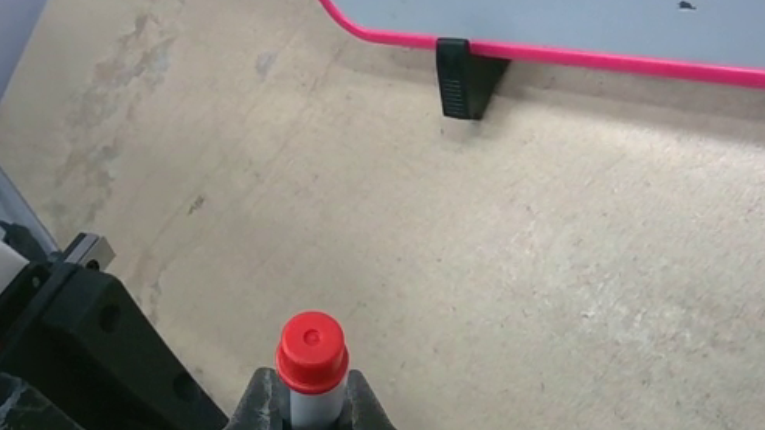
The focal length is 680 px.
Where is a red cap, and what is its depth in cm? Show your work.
Position in the image: (314, 353)
Edge pixels: (311, 312), (311, 393)
Span in pixels = 393 - 312 = 81 px
Physical span ≈ 1.2 cm
Depth = focal length × physical span / span in pixels = 680 × 1.2 / 81 = 10.1 cm
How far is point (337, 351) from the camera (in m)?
0.10
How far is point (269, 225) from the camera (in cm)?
34.7
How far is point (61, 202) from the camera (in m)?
0.50
